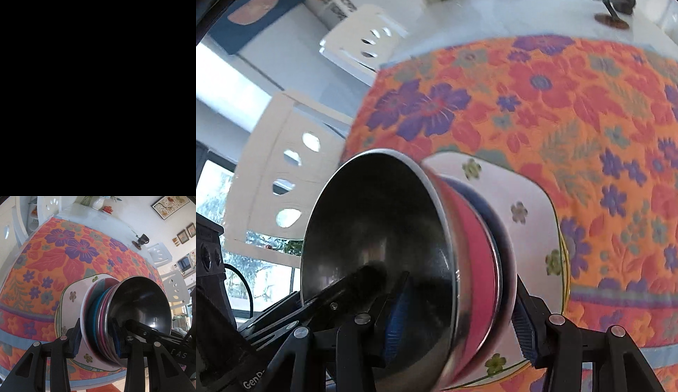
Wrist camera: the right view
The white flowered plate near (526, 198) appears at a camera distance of 14.6 cm.
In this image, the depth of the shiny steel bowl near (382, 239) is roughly 13.4 cm.
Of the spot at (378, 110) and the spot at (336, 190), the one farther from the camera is the spot at (378, 110).
